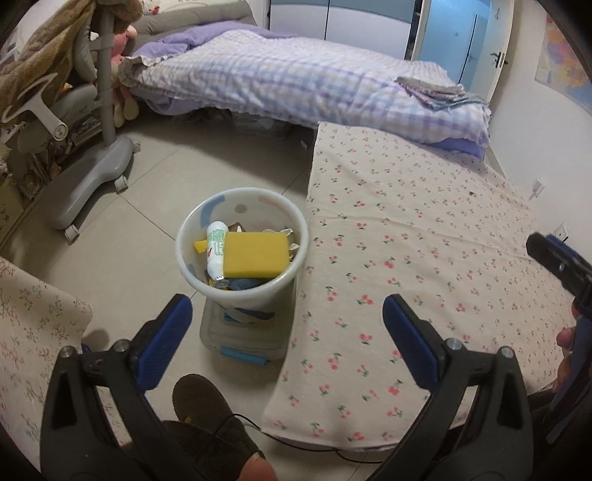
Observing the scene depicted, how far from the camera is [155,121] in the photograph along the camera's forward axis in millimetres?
1161

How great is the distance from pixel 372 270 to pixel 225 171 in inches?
29.29

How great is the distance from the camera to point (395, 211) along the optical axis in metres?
0.326

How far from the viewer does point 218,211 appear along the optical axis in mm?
366

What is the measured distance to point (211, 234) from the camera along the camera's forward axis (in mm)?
342

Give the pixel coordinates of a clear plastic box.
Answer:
[244,333]

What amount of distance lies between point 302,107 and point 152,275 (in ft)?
2.168

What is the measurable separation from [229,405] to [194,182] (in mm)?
748

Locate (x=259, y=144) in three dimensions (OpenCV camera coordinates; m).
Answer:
(-0.128, -0.403, 0.983)

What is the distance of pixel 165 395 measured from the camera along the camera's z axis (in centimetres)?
38.2

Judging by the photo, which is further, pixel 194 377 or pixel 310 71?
pixel 310 71

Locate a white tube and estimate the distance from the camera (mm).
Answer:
(217, 248), 319 mm

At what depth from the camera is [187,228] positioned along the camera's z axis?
316 millimetres

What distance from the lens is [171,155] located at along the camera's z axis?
0.920 meters

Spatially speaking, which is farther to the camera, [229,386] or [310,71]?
[310,71]

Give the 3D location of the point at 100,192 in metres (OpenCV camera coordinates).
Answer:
(-0.845, -0.181, 0.762)

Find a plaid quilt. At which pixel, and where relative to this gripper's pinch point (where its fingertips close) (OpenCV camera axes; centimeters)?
(296, 81), offset (2.8, -48.7, 44.4)

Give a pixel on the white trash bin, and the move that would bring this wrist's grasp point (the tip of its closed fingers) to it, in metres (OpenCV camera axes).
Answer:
(242, 259), offset (-0.056, -0.001, 0.154)

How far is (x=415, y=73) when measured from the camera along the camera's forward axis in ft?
2.947

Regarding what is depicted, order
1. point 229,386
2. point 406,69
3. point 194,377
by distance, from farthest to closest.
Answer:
point 406,69, point 229,386, point 194,377

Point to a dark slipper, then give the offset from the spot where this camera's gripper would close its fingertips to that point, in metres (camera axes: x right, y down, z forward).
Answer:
(204,403), offset (-0.164, 0.303, 0.204)

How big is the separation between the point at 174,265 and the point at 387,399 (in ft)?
2.011

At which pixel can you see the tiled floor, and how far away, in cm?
(148, 207), 72.5 cm
